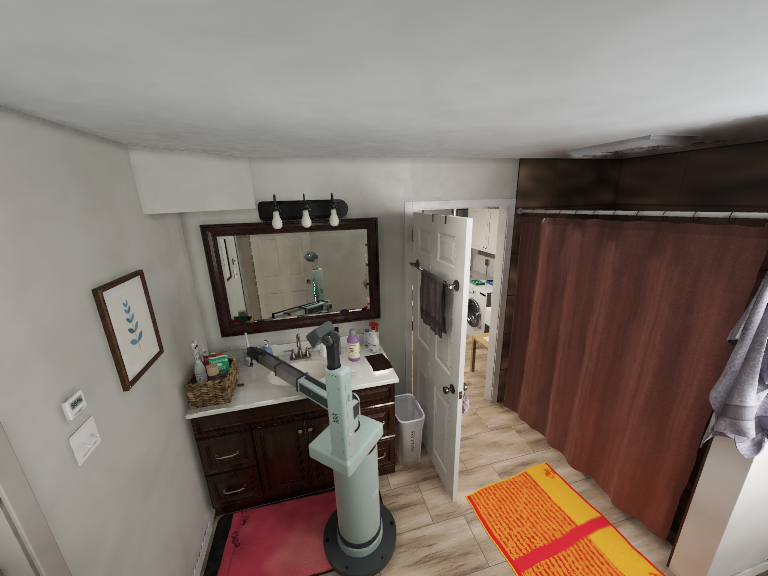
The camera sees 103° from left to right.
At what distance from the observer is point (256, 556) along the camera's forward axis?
1.908 metres

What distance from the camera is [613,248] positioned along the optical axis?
6.371 ft

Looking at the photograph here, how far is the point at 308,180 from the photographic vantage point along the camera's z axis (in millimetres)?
2223

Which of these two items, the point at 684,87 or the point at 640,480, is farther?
the point at 640,480

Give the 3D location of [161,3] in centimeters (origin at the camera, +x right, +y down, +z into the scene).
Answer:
(-33.2, -42.5, 45.4)

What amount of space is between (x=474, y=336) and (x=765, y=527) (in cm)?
238.0

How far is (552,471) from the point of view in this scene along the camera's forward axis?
244.5 centimetres

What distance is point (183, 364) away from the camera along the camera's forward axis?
1919mm

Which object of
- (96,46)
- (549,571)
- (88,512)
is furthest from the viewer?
(549,571)

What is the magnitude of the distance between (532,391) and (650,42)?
2.728 m

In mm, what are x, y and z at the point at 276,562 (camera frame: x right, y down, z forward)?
(-662, 1691, 1874)

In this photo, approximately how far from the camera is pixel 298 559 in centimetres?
188.6

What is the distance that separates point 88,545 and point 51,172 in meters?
1.289

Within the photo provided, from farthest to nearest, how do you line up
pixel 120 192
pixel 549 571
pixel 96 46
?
pixel 549 571, pixel 120 192, pixel 96 46

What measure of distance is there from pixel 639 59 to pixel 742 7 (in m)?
0.198

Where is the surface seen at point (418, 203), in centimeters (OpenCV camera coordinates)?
(27.9, -68.4, 246.1)

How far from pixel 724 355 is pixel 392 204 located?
2117mm

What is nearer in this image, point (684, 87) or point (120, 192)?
point (684, 87)

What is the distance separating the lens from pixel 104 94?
823 millimetres

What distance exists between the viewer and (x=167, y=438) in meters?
1.637

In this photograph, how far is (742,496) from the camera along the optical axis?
146.7cm

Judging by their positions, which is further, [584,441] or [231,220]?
[584,441]

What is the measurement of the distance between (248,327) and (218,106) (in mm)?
1761
